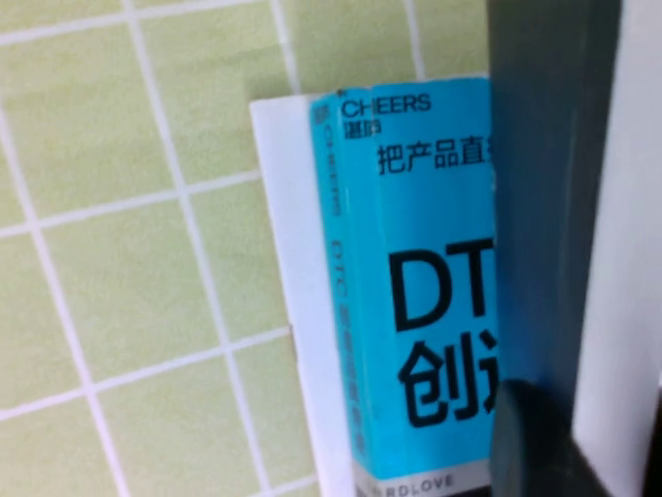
- How far into the scene is the surface at (x=557, y=461), counting from the camera?
- 0.087 m.
- Work out how far the surface at (x=530, y=480) is from the camera's viewpoint.
- 0.083 m.
- Compute the depth of the surface at (x=530, y=435) in camera coordinates.
- 0.093 m.
- How far into the scene is the surface at (x=641, y=442), counting from the camera?
- 0.101 m.
- please estimate depth for the surface at (x=553, y=476)
- 0.083 m.
